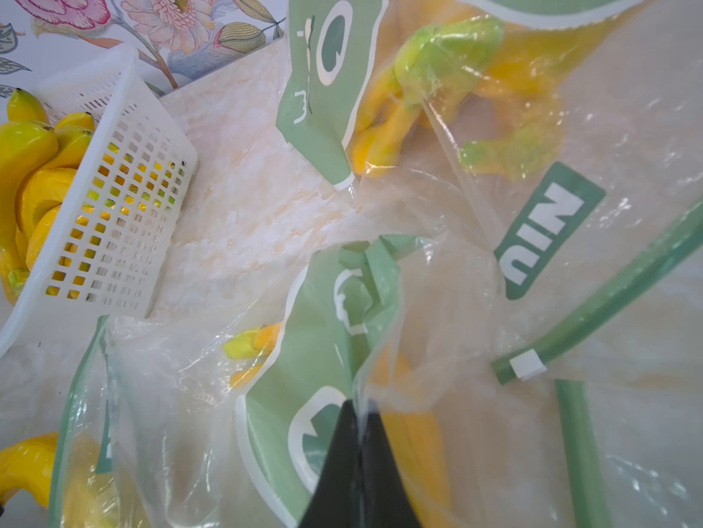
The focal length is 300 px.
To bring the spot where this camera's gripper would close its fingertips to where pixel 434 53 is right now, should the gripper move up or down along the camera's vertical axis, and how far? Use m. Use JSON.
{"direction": "up", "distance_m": 0.130}

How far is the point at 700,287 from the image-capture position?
139 millimetres

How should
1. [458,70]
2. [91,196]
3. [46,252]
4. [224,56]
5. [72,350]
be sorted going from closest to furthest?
[458,70]
[46,252]
[91,196]
[72,350]
[224,56]

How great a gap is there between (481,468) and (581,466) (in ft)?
0.152

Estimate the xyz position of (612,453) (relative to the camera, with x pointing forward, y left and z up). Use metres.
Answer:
(0.138, -0.124, -0.084)

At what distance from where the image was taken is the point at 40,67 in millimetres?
449

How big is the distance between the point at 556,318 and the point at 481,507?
101 millimetres

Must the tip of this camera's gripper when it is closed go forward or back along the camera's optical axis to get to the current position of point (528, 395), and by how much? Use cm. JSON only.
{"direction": "forward", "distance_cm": 6.1}

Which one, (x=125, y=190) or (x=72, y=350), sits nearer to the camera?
(x=125, y=190)

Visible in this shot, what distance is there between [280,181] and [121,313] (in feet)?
0.600

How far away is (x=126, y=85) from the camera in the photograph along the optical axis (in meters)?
0.249

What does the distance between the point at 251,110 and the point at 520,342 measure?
1.123ft

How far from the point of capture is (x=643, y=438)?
134 millimetres

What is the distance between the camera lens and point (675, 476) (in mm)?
127

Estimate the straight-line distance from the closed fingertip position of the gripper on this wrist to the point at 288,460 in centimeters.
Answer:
4.4

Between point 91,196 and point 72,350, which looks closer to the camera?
point 91,196

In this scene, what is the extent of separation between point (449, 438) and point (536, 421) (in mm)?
47

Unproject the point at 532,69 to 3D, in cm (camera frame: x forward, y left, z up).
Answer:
(12.0, -7.8, 7.8)

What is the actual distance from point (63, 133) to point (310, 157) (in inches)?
9.97

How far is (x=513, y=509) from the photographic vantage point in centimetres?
14.8

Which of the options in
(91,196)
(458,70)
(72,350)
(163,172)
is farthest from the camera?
(72,350)

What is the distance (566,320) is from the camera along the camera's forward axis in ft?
0.491

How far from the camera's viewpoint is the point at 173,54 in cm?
42.2

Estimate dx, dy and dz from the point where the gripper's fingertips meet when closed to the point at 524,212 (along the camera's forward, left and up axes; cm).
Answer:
(3.3, -7.4, 6.9)

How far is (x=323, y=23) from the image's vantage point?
192mm

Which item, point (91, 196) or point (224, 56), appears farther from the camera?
point (224, 56)

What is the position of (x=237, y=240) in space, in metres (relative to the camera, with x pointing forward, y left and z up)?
(0.287, 0.109, 0.021)
